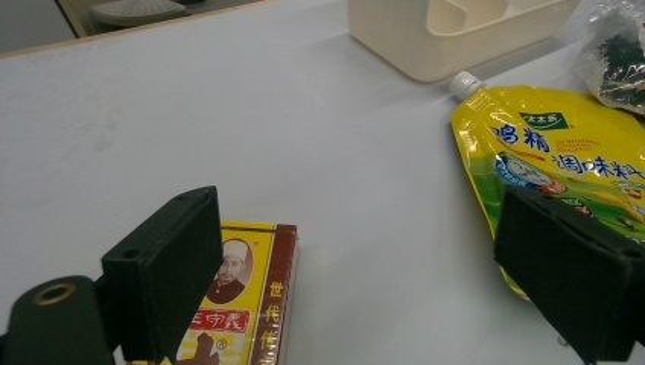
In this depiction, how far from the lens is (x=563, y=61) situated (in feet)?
1.083

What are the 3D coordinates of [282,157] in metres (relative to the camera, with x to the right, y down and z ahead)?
(-0.029, -0.018, 0.236)

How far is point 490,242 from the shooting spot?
19.2 centimetres

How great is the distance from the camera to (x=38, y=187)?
21.5cm

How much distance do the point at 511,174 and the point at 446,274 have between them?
7.2 centimetres

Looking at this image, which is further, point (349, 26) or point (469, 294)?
point (349, 26)

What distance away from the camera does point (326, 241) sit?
191 millimetres

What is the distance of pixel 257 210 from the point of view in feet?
0.672

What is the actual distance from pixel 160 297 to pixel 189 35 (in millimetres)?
362

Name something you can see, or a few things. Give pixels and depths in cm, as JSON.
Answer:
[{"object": "yellow spouted pouch", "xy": [562, 152], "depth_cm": 23.5}, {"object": "cream two-compartment container", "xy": [457, 35], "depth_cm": 25.8}]

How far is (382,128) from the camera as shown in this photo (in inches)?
10.15

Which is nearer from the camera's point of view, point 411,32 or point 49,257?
point 49,257

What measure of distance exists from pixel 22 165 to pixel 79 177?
1.84 inches

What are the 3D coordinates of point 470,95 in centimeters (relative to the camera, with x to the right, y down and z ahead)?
(11.9, -7.1, 26.6)

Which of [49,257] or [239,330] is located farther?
[49,257]

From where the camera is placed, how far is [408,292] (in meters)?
0.171

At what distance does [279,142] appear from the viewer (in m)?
0.247

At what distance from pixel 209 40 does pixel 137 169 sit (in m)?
0.188
